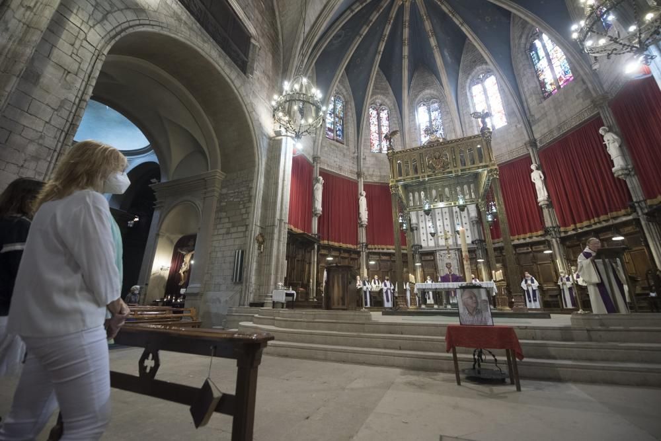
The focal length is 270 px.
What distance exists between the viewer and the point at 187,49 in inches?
294

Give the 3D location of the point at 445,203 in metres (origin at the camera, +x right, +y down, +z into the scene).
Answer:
(3.71, -0.55, 8.60)

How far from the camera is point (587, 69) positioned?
403 inches

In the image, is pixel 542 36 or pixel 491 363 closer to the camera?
pixel 491 363

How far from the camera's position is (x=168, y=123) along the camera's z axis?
1061cm

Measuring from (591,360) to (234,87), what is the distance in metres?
10.4

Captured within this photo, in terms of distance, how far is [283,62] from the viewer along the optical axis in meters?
11.5

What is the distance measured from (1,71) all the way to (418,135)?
16929 mm

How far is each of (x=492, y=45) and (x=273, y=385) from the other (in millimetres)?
18381

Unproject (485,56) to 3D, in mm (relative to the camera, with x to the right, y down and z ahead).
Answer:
(8229, -8703, 14195)

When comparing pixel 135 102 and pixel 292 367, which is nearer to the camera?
pixel 292 367

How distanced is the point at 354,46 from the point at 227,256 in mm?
12838

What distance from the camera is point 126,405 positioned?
2307 mm

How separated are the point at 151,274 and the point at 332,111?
12745mm

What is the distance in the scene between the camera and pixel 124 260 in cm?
1499

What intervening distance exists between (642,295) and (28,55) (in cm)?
1490

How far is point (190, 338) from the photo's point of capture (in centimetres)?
171

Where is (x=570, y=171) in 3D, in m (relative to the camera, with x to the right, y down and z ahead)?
(9.79, -1.99, 10.90)

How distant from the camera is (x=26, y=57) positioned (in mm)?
3625

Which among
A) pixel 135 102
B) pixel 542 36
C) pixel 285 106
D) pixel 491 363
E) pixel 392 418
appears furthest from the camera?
pixel 542 36

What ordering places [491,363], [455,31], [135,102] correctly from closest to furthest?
[491,363]
[135,102]
[455,31]

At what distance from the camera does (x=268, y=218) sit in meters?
9.25
